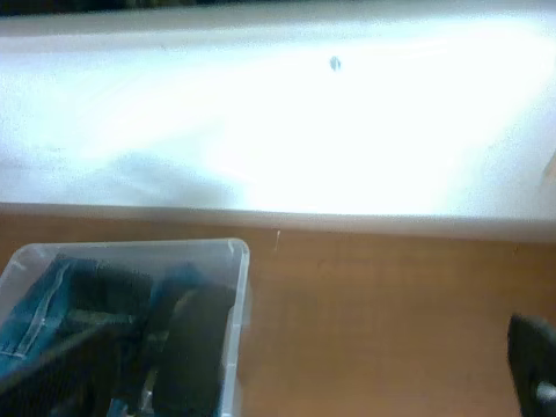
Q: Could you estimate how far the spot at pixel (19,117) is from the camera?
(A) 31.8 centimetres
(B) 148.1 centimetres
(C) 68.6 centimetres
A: (C) 68.6 centimetres
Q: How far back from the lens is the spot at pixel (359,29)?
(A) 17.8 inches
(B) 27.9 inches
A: (A) 17.8 inches
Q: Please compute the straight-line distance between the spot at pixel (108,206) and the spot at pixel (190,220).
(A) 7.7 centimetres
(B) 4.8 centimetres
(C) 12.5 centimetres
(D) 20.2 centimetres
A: (D) 20.2 centimetres
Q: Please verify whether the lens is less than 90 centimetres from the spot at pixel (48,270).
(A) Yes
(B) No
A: (A) Yes
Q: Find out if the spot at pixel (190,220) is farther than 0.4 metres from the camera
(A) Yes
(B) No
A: (A) Yes
